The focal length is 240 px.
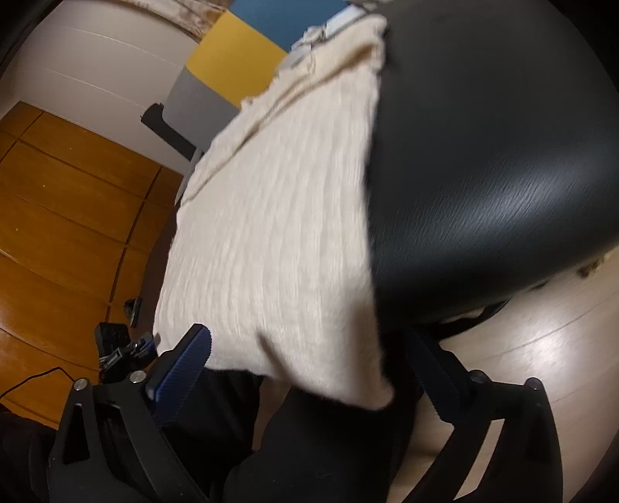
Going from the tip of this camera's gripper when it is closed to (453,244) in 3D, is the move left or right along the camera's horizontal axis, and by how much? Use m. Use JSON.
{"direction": "right", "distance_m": 0.057}

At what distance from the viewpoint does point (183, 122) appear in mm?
1025

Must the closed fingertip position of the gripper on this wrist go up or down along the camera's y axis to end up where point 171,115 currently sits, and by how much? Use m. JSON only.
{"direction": "up", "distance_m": 0.837}

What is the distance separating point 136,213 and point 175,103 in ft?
2.532

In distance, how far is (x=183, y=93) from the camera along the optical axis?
35.06 inches

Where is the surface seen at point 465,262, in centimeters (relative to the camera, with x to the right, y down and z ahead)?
(6.3, 0.1, 7.7)

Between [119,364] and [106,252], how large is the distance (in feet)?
3.798

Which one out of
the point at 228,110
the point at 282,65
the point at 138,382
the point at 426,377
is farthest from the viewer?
the point at 228,110

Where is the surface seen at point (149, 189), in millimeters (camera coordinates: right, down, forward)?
(-1148, -509, 1429)

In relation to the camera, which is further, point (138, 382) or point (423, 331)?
point (423, 331)

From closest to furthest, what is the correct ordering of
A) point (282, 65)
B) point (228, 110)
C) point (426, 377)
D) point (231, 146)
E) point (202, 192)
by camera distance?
1. point (426, 377)
2. point (231, 146)
3. point (202, 192)
4. point (282, 65)
5. point (228, 110)

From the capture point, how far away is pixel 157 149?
139.2cm

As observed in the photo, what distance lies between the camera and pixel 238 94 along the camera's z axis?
0.903 metres

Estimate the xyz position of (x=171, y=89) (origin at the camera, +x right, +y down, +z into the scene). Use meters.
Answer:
(-0.716, -0.902, 0.881)

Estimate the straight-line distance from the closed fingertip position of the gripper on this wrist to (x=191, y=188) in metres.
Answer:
0.386

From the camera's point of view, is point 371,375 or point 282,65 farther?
point 282,65

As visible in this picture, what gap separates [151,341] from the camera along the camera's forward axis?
0.337m

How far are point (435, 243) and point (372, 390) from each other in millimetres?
75

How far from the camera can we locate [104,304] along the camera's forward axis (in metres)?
0.923

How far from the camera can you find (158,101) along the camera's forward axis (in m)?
1.071

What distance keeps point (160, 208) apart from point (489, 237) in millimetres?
1817

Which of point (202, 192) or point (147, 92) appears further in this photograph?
point (147, 92)

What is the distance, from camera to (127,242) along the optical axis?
1171 millimetres

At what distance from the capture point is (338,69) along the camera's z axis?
0.180 metres

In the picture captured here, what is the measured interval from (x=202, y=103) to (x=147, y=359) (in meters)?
1.171

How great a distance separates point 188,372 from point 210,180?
0.346m

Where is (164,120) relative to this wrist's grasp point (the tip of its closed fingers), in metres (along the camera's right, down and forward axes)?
(-0.810, -0.831, 0.890)
